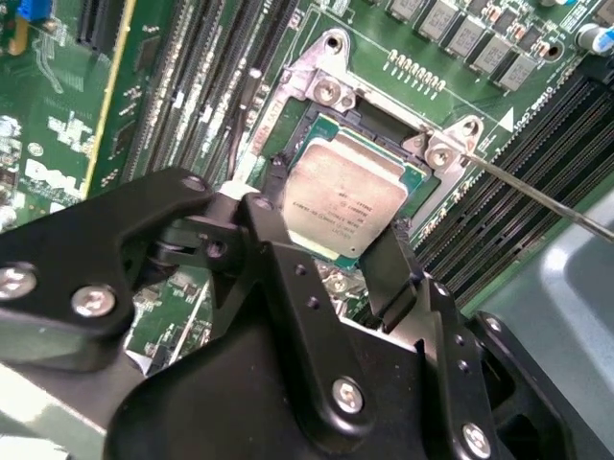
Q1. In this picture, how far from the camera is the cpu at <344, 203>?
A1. Approximately 5.6 in

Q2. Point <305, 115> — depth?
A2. Approximately 5.2 in

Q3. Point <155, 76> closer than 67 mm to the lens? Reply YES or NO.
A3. NO

